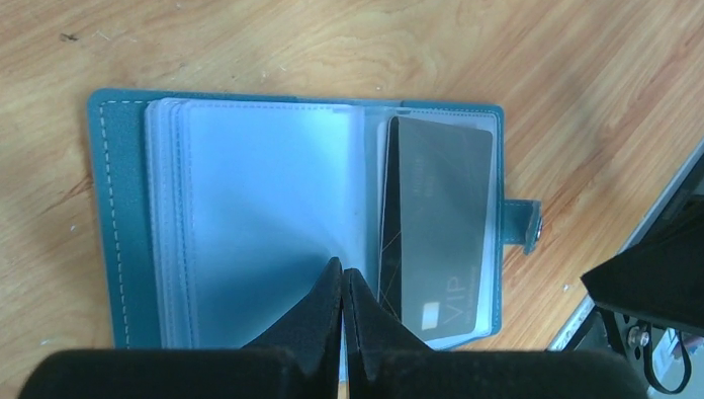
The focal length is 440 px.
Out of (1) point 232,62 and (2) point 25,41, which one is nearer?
(2) point 25,41

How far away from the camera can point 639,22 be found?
25.6 cm

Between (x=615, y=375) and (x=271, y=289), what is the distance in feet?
0.367

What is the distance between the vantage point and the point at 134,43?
0.386 ft

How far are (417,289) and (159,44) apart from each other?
0.389 feet

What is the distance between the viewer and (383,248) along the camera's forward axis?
157 millimetres

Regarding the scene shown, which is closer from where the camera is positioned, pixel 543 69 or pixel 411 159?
pixel 411 159

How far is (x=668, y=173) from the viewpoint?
0.295 metres

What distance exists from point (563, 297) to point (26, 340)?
0.798 ft

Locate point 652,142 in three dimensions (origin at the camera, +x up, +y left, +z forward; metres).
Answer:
(0.036, -0.191, 0.279)

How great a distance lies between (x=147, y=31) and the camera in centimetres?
11.9

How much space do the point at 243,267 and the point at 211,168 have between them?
1.20 inches

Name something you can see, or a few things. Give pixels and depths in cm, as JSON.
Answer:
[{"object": "dark credit card", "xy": [437, 236], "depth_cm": 17.0}, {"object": "teal-blue folding card holder", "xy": [108, 225], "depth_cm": 11.5}]

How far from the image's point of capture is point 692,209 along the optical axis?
0.150 m

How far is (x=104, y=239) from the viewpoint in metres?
0.115

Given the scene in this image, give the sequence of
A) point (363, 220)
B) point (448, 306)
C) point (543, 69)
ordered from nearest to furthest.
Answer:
point (363, 220)
point (448, 306)
point (543, 69)

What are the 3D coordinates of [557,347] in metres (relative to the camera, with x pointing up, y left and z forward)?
(-0.085, -0.117, 0.245)

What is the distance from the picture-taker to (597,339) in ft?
0.878
